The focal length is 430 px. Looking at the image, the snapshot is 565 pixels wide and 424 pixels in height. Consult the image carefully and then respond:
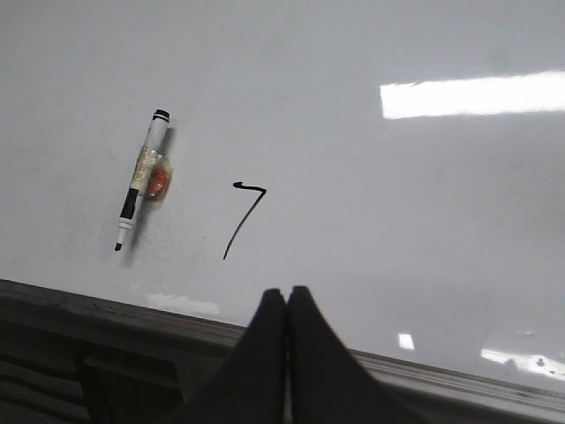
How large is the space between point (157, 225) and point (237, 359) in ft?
1.122

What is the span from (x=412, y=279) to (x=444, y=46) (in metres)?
0.184

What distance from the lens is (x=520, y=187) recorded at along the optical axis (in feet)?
0.976

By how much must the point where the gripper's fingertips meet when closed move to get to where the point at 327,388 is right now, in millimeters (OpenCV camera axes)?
(6, -2, -48)

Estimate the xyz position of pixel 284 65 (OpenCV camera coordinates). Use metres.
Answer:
(-0.001, -0.125, 0.396)

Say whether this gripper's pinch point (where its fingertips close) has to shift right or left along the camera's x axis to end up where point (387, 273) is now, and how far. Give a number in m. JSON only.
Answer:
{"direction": "right", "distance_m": 0.073}

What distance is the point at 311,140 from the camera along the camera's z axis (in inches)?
14.39

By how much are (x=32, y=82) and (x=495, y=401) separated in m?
0.578

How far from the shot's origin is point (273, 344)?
3.30 inches

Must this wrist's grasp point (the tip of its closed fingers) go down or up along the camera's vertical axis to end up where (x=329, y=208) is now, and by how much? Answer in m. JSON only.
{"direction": "up", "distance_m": 0.028}

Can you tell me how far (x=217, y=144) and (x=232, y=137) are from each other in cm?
1.6

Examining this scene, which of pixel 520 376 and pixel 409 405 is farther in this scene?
pixel 409 405

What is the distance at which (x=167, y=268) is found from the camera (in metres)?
0.386

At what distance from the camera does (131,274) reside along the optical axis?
39.9cm

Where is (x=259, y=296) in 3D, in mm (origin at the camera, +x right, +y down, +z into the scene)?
(-21, 75, 347)

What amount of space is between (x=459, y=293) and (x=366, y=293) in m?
0.063

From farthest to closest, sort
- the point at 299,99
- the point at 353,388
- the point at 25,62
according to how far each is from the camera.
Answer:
1. the point at 25,62
2. the point at 299,99
3. the point at 353,388

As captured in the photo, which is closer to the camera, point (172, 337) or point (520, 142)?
point (520, 142)

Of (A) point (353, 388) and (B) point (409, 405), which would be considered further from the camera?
(B) point (409, 405)

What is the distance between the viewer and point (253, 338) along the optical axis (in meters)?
0.086

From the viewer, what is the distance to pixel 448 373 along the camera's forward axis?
28.4 cm

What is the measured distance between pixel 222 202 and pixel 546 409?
27.4cm

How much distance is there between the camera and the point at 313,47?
1.275 ft

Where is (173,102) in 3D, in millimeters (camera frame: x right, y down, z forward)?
(-113, -100, 436)

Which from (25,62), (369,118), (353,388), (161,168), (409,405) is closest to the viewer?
(353,388)

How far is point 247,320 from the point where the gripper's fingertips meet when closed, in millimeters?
238

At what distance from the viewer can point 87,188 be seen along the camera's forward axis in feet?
1.472
